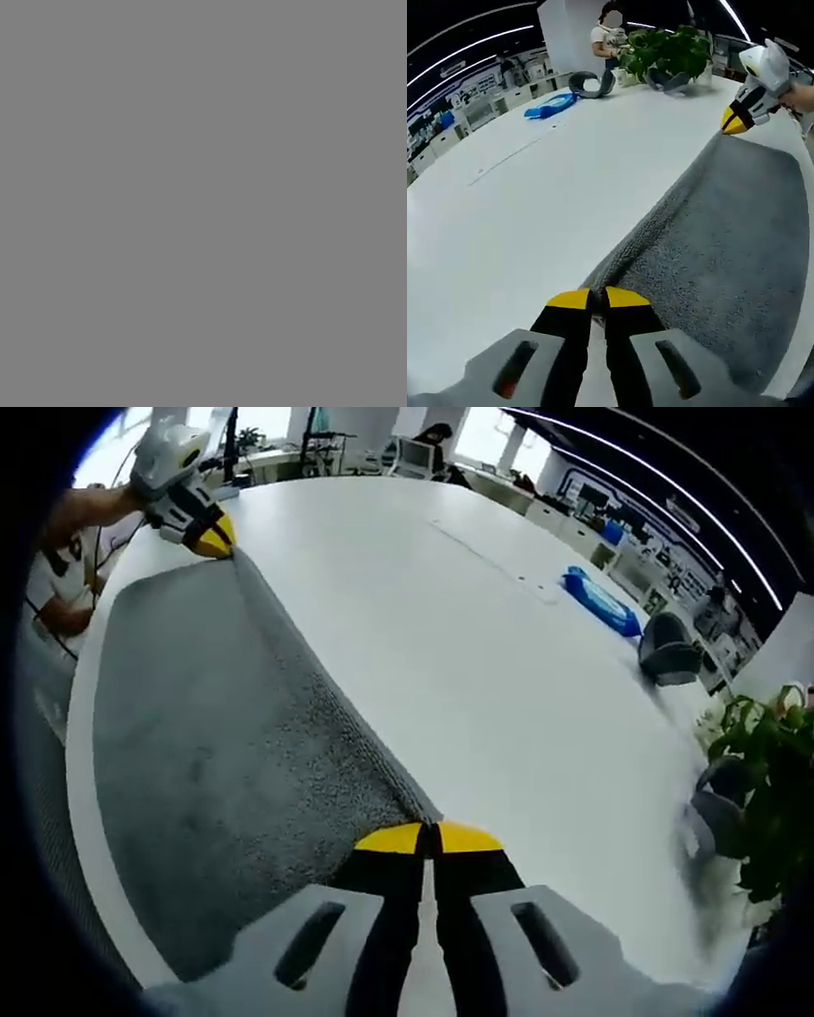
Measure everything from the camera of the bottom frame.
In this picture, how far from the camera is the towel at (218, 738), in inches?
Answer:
Depth: 4.2 inches.
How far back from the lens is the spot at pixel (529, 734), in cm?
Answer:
About 18.8 centimetres from the camera.
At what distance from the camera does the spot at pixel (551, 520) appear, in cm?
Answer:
It's roughly 188.3 centimetres from the lens.
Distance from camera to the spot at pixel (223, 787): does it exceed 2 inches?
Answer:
Yes.
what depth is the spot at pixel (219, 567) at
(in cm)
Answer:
Somewhere near 19.7 centimetres.
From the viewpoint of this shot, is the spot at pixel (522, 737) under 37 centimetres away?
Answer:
Yes.
